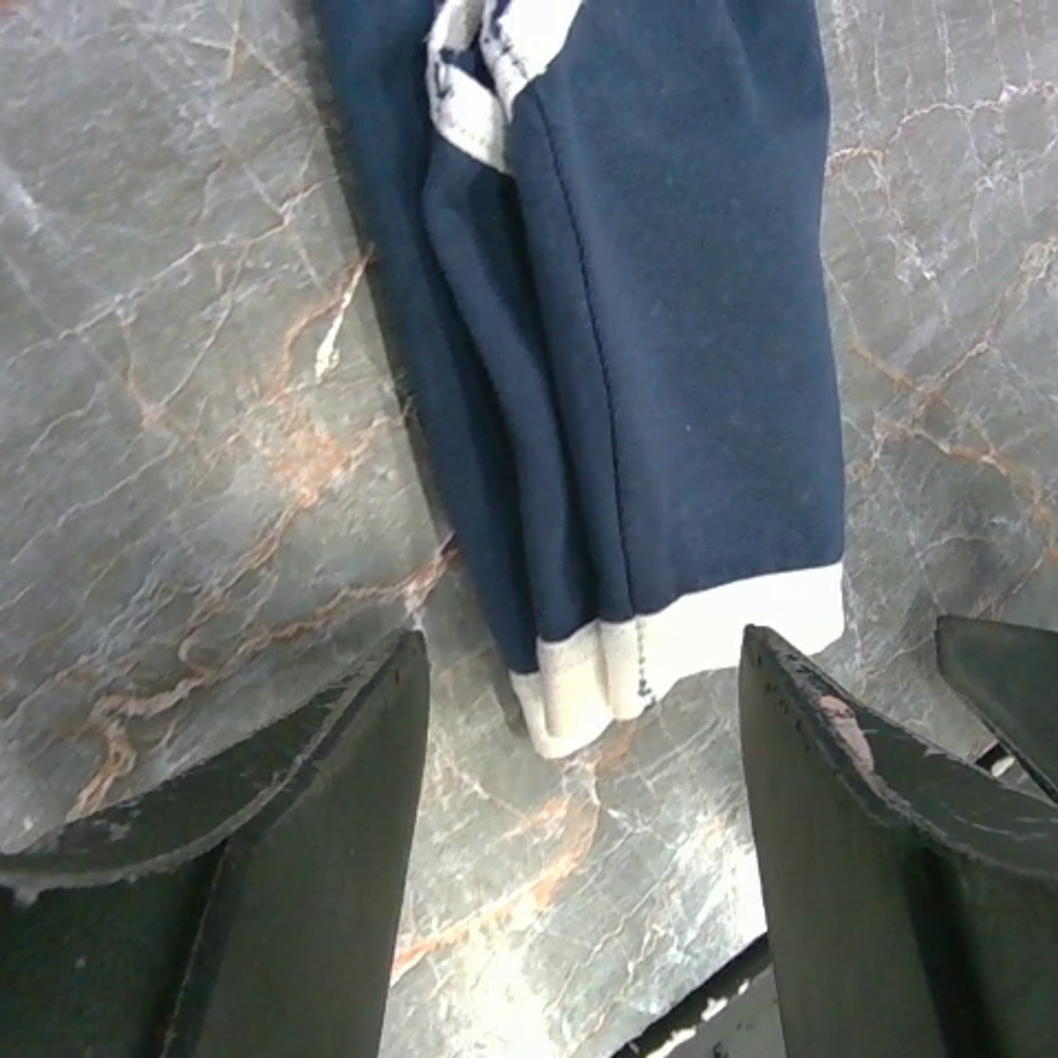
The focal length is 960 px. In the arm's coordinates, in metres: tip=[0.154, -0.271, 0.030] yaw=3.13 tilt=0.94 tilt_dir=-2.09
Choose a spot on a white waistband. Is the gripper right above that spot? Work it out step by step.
White waistband: at (679, 657)
Where the gripper would land: (566, 646)
Gap right in the picture ≈ 0.023 m
Gap up in the picture ≈ -0.005 m
Picture right, in the arm's axes = (cos(yaw), sin(yaw)) = (cos(3.13), sin(3.13)) = (-1.000, 0.012)
Picture up, in the arm's axes = (-sin(yaw), cos(yaw)) = (-0.012, -1.000)
Move = gap right * picture right + gap up * picture up = 0.023 * (-1.000, 0.012) + (-0.005) * (-0.012, -1.000) = (-0.023, 0.005) m
Goal = tip + move = (0.154, -0.271) + (-0.023, 0.005) = (0.131, -0.266) m
Distance to move = sqrt((-0.023)^2 + 0.005^2) = 0.024 m
Lined up (within 0.02 m)? 0.024 >= 0.02, so no
